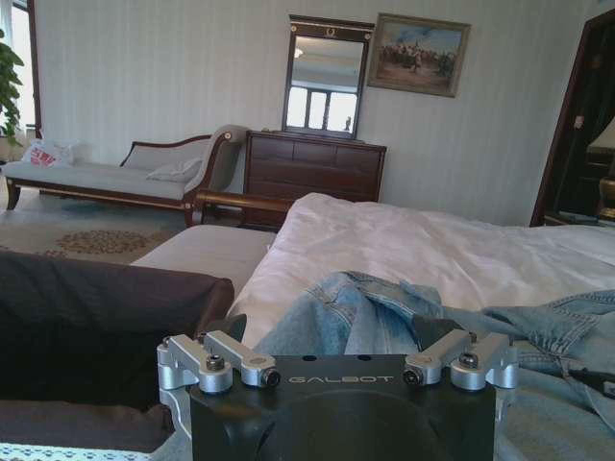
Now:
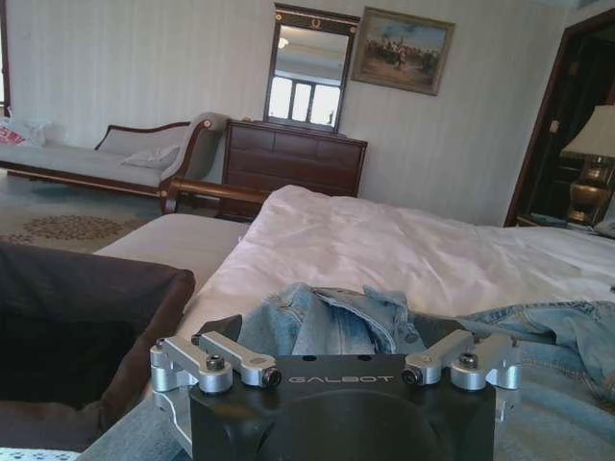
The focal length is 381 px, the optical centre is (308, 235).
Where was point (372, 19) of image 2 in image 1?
[386, 25]
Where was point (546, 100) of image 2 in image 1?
[568, 95]
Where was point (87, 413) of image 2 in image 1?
[152, 415]
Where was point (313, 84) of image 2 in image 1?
[329, 92]
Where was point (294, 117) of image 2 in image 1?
[311, 125]
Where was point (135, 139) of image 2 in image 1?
[158, 154]
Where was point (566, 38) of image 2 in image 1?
[587, 32]
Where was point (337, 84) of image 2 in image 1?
[354, 91]
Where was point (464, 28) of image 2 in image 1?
[480, 28]
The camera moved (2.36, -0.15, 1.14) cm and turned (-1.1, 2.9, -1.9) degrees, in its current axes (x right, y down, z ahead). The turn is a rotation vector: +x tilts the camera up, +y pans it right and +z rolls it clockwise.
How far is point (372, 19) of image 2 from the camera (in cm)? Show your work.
Match in image 1: (386, 25)
Lens distortion: small
With the camera's turn undone = (386, 25) rotated by (1.1, -2.9, 1.9) degrees = (374, 20)
Parallax in x = 374 - 372 = 2 px, too small to triangulate
Depth by eye: about 329.6 cm
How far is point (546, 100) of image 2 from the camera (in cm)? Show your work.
Match in image 1: (568, 95)
Lens distortion: small
With the camera's turn undone = (568, 95) rotated by (1.1, -2.9, 1.9) degrees = (547, 100)
Parallax in x = 547 - 546 = 1 px, too small to triangulate
Depth by eye: about 337.4 cm
